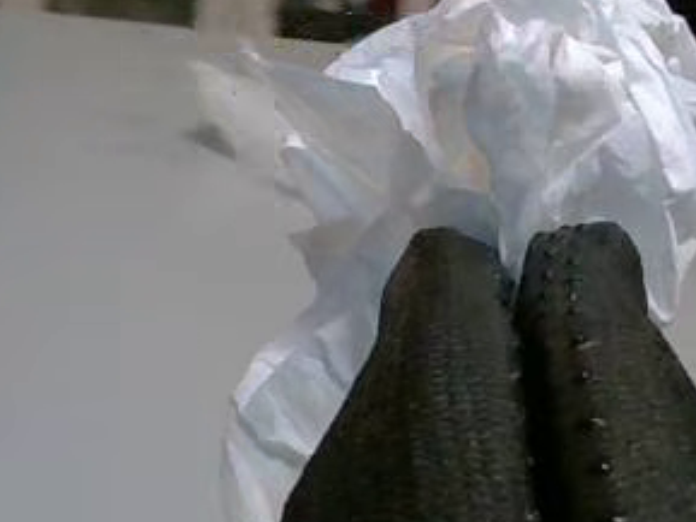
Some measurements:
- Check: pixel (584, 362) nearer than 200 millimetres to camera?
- yes
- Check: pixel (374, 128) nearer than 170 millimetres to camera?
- yes
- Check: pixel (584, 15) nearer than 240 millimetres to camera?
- yes
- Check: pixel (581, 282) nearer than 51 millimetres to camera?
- no
